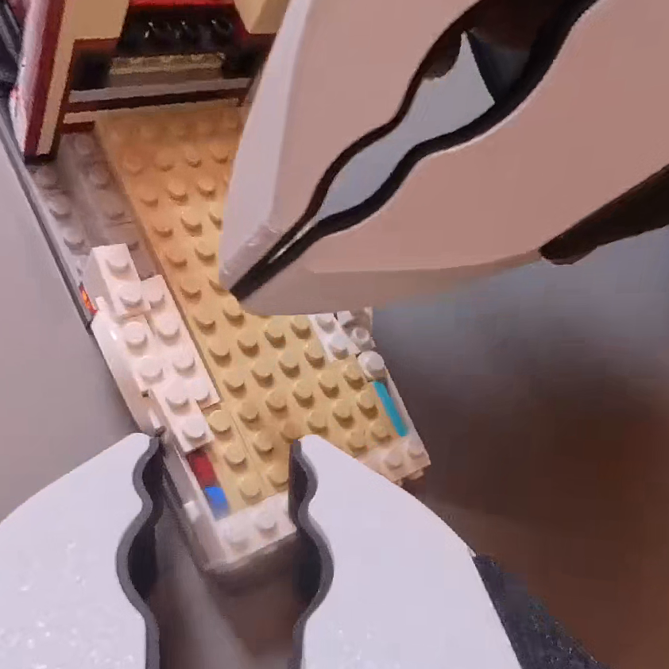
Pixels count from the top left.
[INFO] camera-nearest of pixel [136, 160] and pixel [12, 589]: pixel [12, 589]
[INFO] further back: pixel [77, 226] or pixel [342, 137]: pixel [77, 226]
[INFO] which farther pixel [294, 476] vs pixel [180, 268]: pixel [180, 268]
